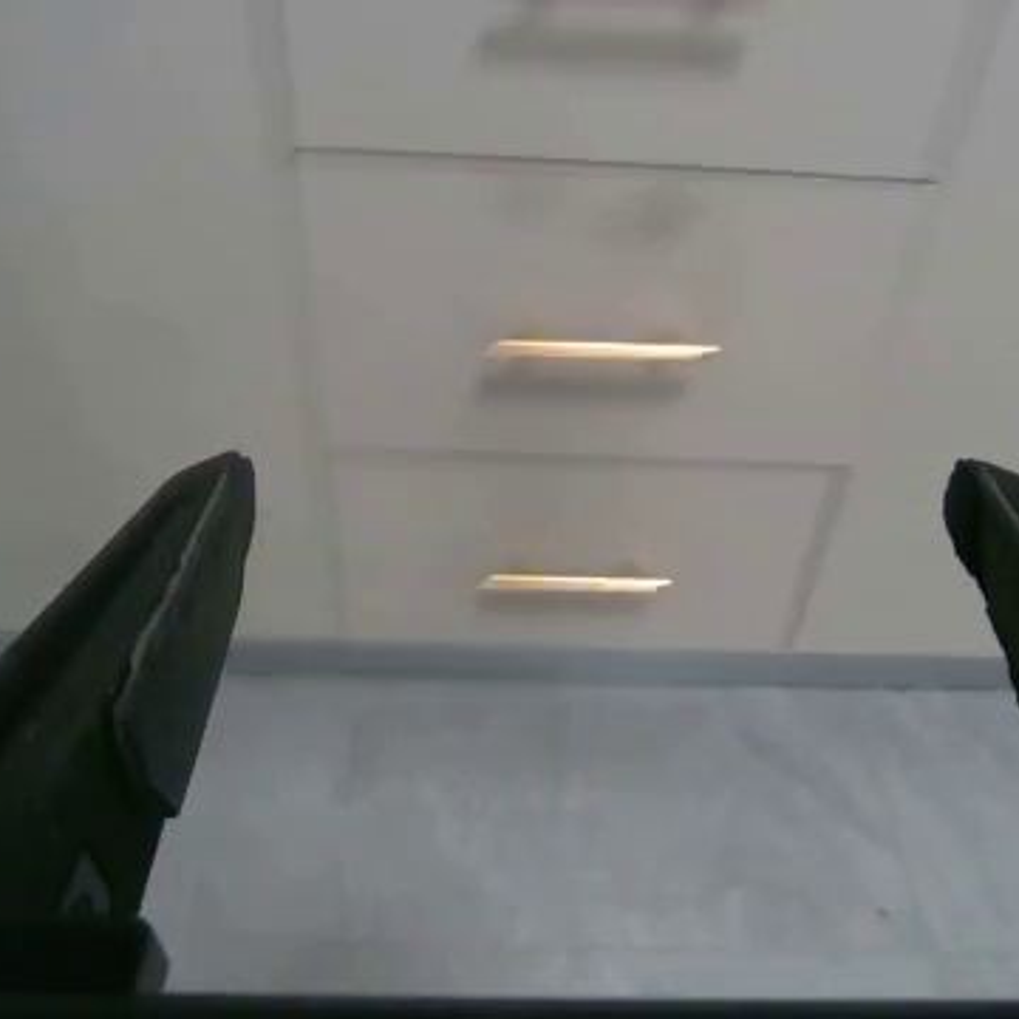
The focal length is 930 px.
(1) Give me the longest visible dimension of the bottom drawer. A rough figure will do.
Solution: about 39 cm
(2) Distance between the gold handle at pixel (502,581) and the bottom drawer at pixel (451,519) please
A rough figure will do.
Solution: about 8 cm
